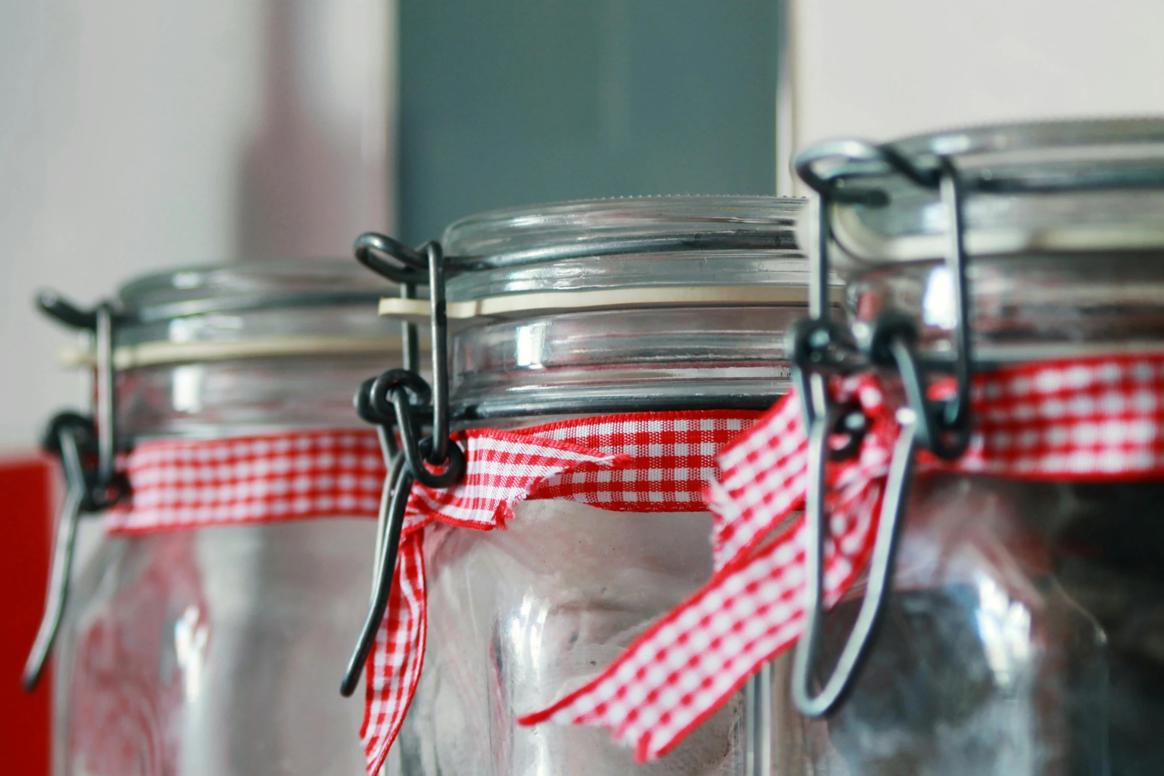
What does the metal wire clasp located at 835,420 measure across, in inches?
1.1 inches
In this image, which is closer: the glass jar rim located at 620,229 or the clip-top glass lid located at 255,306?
The glass jar rim
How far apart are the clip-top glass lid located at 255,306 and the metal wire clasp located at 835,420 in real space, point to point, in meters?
0.185 meters
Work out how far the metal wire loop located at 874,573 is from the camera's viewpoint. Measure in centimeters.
29.0 centimeters
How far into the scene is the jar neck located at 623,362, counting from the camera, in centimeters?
36.3 centimeters
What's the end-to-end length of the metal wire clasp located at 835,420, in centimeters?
9.2 centimeters
